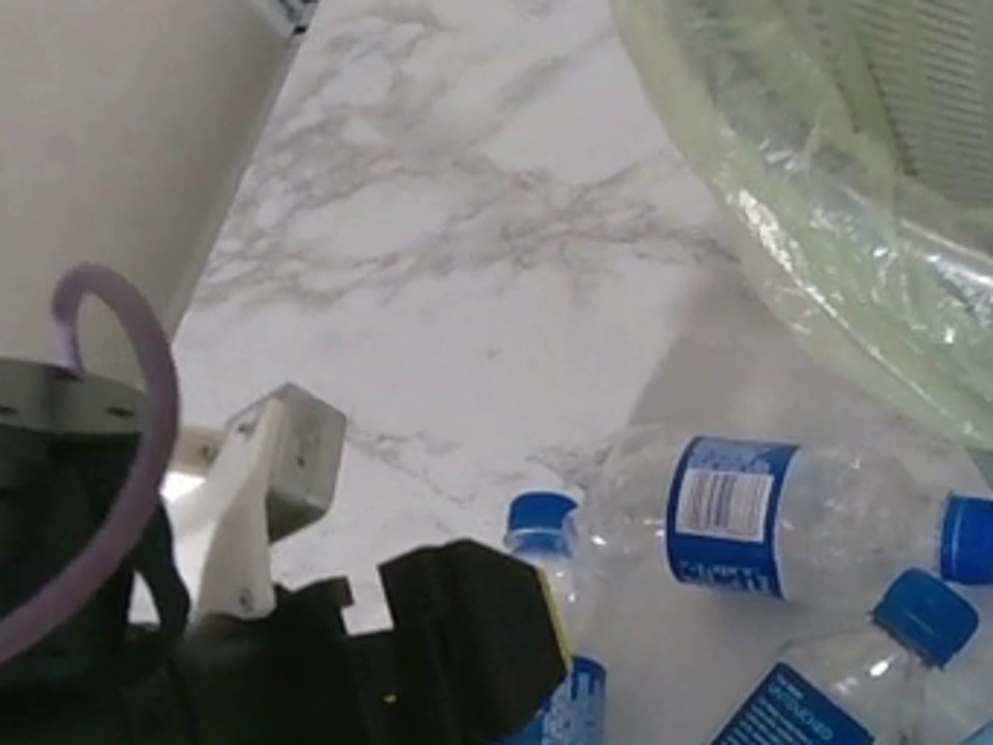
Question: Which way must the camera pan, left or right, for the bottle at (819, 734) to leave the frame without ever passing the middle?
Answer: Left

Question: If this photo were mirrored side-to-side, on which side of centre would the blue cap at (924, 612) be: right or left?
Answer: Left

